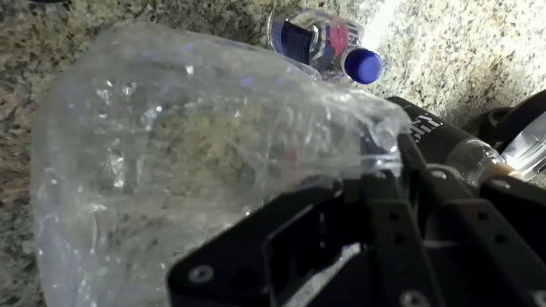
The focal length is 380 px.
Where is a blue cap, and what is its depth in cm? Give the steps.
Position in the image: (363, 61)
Opposite edges: (344, 59), (380, 72)
Span in pixels = √((380 - 344)² + (72 - 59)²) = 38 px
Physical span ≈ 3.5 cm
Distance = focal length × physical span / span in pixels = 380 × 3.5 / 38 = 35.0 cm
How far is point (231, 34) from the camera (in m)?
0.45
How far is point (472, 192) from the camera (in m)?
0.12
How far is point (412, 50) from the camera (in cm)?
58.0
